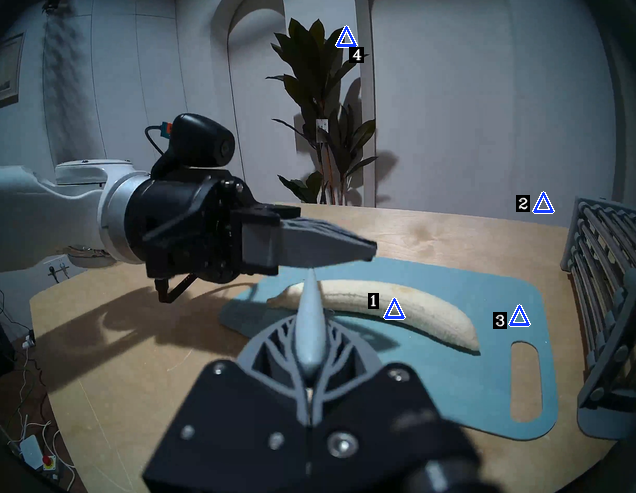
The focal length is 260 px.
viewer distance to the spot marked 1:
0.7 feet
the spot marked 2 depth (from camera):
3.8 feet
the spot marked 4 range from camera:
4.2 feet
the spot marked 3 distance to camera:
0.7 feet
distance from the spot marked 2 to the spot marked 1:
4.8 feet
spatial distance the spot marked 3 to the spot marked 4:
5.4 feet
